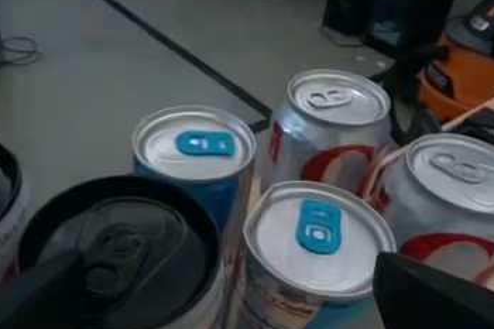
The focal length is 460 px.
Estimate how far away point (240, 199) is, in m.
0.19
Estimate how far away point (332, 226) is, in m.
0.16
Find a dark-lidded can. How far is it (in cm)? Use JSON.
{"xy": [139, 228], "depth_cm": 12.9}
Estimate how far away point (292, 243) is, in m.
0.15
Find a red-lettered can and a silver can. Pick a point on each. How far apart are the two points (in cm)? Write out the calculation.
Red-lettered can: at (455, 191), depth ≈ 19.3 cm
Silver can: at (329, 122), depth ≈ 22.7 cm
Difference in the image plane ≈ 5.6 cm
Depth difference = 22.7 - 19.3 = 3.4 cm
Total distance = sqrt(difference in the image plane^2 + depth difference^2) = sqrt(5.6^2 + 3.4^2) = 6.6 cm
